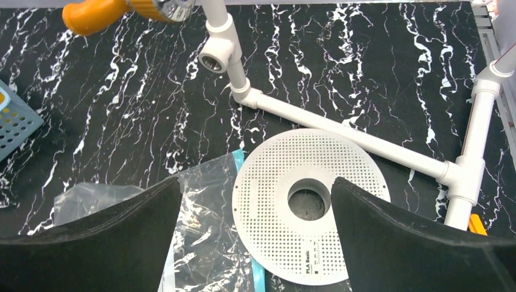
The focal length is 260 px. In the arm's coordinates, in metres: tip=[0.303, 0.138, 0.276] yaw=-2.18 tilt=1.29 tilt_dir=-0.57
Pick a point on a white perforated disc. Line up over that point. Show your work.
White perforated disc: pixel (298, 161)
Spot straight below the gripper: (274, 227)
Gap right in the image ≈ 0.035 m
Gap up in the image ≈ 0.086 m
Image right, in the arm's axes = (cos(yaw), sin(yaw)) = (cos(-2.18), sin(-2.18)) = (-0.572, -0.820)
Image up, in the arm's axes = (-sin(yaw), cos(yaw)) = (0.820, -0.572)
Move = gap right * image right + gap up * image up = 0.035 * (-0.572, -0.820) + 0.086 * (0.820, -0.572) = (0.050, -0.078) m
Goal = tip + move = (0.303, 0.138) + (0.050, -0.078) = (0.353, 0.060) m
Distance to move = sqrt(0.050^2 + (-0.078)^2) = 0.093 m
Lined up before moving (within 0.02 m)? 0.093 >= 0.02, so no
